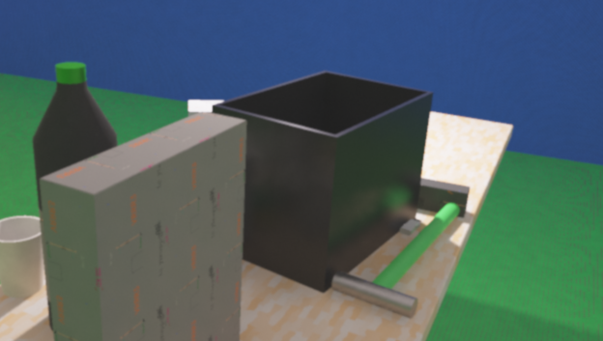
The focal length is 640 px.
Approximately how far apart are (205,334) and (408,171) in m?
0.477

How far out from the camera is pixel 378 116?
0.864 m

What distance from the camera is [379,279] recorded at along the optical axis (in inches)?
33.29

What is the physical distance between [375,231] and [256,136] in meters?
0.243

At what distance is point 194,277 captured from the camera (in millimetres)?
595

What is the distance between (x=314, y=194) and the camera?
81.4 centimetres

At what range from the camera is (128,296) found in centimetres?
50.4

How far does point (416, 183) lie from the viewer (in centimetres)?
104.5

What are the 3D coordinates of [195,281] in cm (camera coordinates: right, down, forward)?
(-10.0, 10.5, 59.8)

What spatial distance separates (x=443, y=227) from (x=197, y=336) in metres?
0.520

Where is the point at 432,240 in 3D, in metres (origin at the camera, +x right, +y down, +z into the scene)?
(0.200, 0.106, 0.982)

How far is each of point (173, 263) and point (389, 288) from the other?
0.379m

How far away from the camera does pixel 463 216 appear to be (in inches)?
43.26

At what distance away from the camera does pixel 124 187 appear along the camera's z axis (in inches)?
18.49

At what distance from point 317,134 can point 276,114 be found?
22.7 centimetres

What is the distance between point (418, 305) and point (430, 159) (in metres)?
0.570

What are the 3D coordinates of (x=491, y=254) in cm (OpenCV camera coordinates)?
(83.8, 37.1, 285.1)

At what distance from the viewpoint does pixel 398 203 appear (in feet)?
3.286
